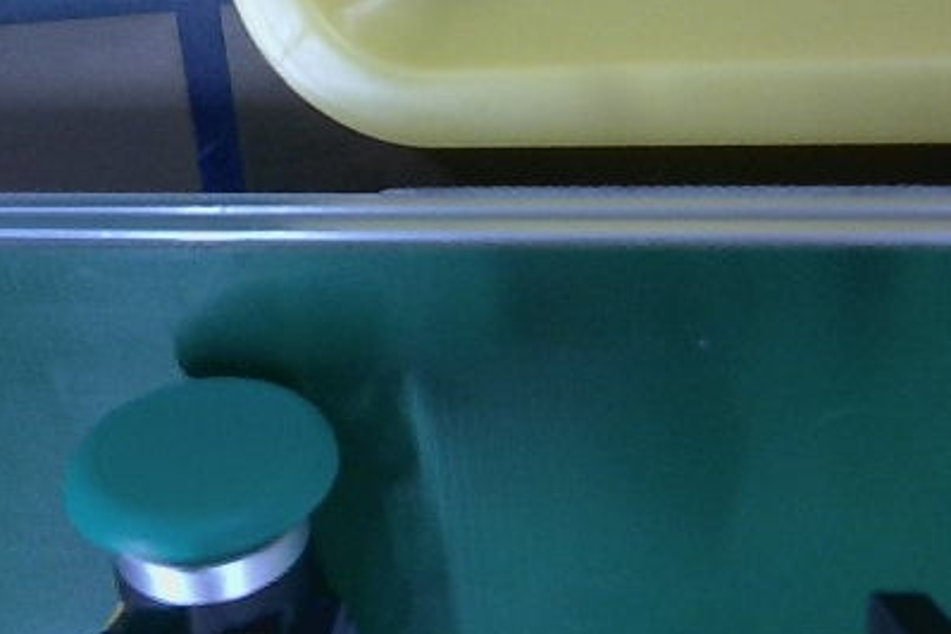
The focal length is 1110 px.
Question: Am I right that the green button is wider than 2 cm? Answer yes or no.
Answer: yes

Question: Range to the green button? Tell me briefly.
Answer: 16.3 cm.

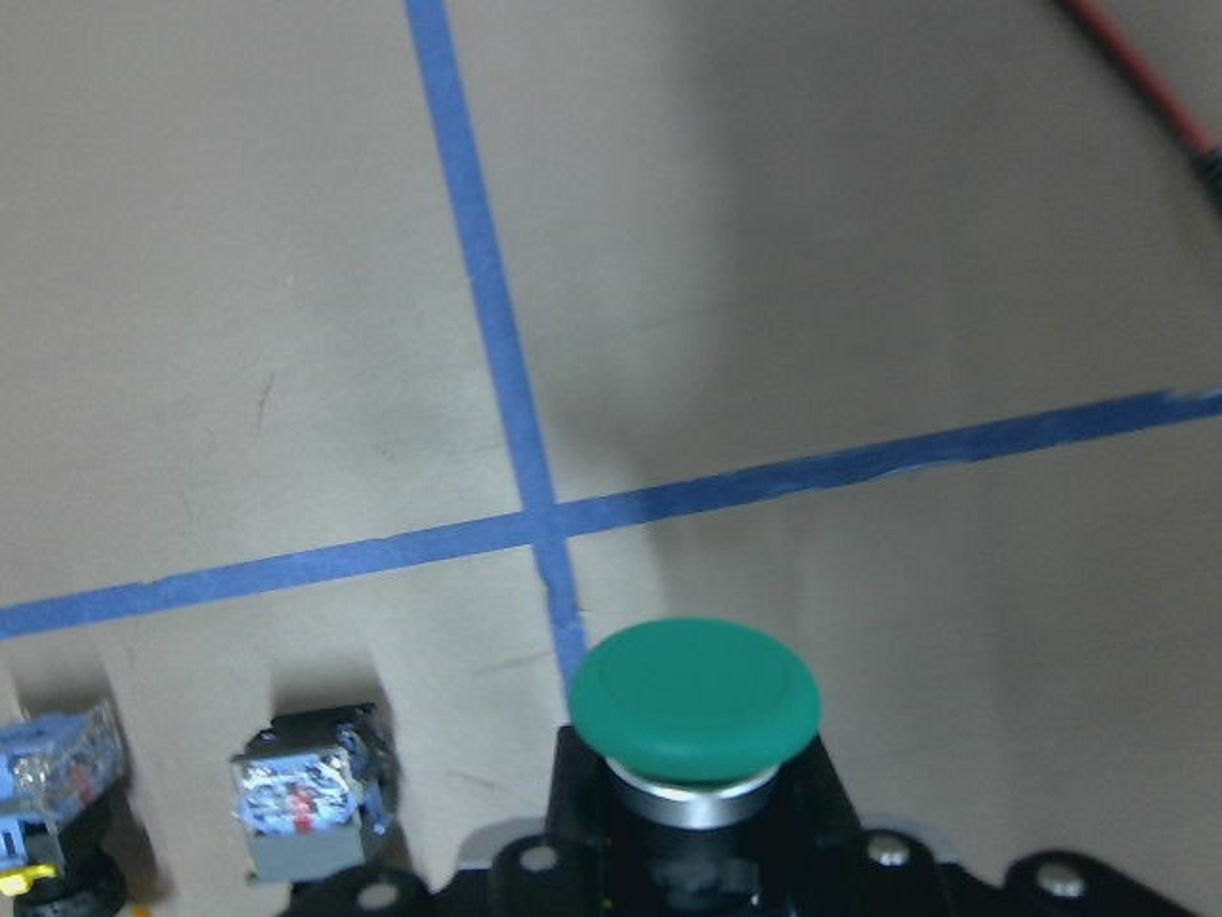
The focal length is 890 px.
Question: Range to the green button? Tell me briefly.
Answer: 13.8 cm.

